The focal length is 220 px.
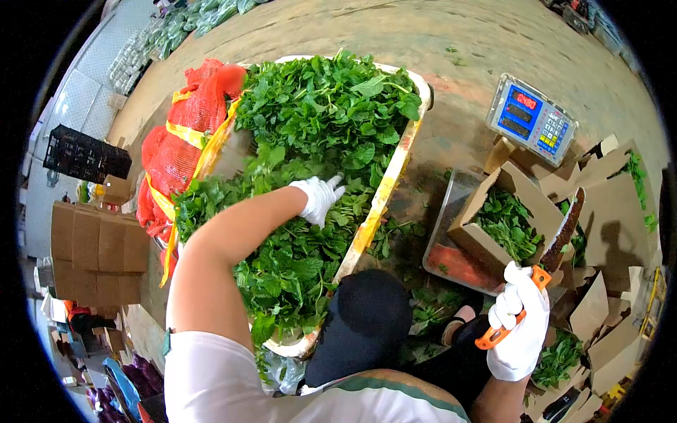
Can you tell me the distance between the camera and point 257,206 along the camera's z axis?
30.8cm

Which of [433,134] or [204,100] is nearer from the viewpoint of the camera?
[204,100]

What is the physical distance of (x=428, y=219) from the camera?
662 millimetres

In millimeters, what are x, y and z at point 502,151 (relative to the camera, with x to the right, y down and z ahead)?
(479, -197, 511)

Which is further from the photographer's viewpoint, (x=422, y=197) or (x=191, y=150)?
(x=422, y=197)

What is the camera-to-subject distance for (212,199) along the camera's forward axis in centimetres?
43.8

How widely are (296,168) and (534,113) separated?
0.55 m

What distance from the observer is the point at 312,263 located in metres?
0.35

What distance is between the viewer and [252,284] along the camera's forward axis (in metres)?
0.32

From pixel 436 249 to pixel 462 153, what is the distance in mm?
371

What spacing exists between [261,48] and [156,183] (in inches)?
44.37

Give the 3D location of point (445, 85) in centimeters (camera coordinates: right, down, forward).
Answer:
(42.6, -56.0, 72.7)

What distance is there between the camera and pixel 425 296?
0.62 m

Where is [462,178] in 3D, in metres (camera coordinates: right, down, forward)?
(0.350, -0.115, 0.576)

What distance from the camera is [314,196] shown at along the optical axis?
39.5 cm

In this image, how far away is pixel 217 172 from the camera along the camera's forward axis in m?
0.51

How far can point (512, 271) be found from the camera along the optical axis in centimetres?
17.7

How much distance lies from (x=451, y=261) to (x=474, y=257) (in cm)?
7.2

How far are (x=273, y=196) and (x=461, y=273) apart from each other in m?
0.52

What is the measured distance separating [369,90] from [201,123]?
0.50 metres
